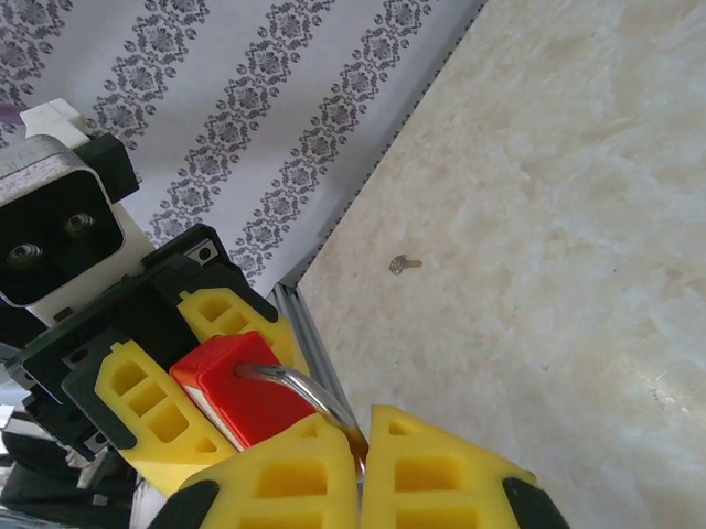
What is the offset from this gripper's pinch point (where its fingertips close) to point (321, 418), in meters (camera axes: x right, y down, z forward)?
(-0.007, -0.006, -0.009)

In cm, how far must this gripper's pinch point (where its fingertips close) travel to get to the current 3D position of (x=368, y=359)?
39.2

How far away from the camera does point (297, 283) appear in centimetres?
79.1

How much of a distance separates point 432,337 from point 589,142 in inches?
8.63

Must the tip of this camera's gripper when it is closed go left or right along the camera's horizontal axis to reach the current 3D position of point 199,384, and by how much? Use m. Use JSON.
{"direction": "left", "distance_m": 0.040}

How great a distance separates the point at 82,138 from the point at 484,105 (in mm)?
469

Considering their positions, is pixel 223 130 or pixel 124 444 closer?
pixel 124 444

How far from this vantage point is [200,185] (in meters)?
0.685

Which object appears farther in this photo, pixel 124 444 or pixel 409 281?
pixel 409 281

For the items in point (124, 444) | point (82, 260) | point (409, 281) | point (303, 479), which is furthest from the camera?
point (409, 281)

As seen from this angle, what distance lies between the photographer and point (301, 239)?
2.551ft

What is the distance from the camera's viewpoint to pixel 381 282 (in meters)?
0.528

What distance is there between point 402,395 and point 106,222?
32.7 cm

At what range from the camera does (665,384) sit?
0.814 feet

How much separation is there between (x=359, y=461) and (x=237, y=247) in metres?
0.709

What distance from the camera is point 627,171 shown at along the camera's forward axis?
1.068 feet

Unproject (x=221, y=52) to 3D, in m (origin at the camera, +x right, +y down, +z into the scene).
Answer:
(-0.189, -0.310, 0.615)

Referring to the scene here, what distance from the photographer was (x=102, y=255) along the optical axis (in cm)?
15.9

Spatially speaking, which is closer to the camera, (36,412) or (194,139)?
(36,412)

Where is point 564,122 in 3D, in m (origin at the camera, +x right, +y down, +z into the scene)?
(0.195, -0.136, 0.399)

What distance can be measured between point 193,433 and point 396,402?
307 millimetres

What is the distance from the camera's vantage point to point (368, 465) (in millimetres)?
67

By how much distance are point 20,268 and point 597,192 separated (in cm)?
36.5

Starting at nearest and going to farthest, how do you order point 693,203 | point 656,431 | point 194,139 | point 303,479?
point 303,479
point 656,431
point 693,203
point 194,139

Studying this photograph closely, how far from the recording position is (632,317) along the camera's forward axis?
0.913 ft

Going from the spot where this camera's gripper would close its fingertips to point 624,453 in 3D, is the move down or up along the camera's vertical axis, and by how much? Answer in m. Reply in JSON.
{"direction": "down", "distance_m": 0.072}

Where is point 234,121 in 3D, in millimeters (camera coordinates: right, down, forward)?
(-182, -225, 660)
